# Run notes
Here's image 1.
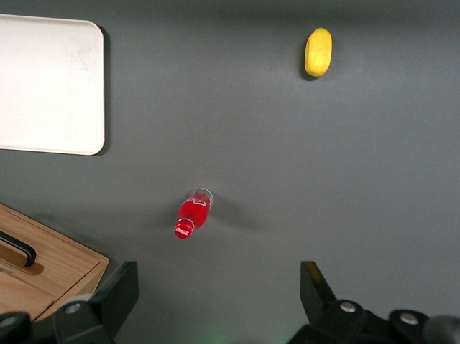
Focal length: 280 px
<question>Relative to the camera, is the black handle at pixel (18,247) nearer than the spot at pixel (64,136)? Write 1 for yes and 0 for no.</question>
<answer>1</answer>
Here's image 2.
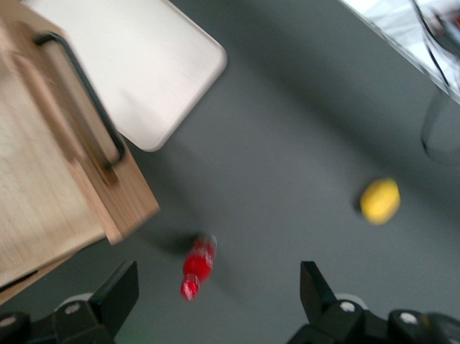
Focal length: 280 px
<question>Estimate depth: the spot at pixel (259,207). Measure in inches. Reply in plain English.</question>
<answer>Roughly 23.9 in from the viewpoint.</answer>
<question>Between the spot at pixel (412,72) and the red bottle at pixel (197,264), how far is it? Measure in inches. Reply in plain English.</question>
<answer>It comes to 22.7 in.</answer>
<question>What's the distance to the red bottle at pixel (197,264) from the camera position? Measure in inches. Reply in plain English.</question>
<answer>Roughly 19.2 in.</answer>
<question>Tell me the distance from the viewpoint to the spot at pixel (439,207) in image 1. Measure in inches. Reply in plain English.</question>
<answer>Approximately 24.1 in.</answer>
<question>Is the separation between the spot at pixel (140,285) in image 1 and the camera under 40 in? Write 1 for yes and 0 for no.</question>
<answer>1</answer>
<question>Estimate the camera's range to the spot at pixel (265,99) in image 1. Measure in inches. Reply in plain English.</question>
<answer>22.8 in or so.</answer>
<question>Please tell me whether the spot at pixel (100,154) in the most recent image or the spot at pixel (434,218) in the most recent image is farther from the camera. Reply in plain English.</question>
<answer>Looks like the spot at pixel (434,218) in the most recent image.</answer>
